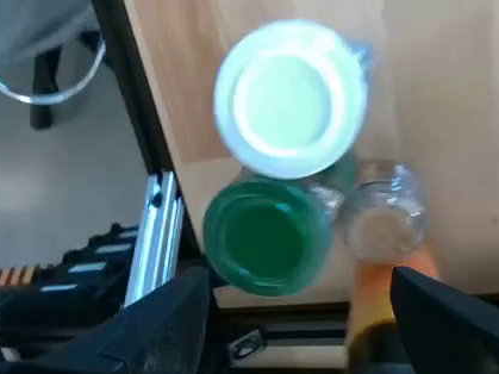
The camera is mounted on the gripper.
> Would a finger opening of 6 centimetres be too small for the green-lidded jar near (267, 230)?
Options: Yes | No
No
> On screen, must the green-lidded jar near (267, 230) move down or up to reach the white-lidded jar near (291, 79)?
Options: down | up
up
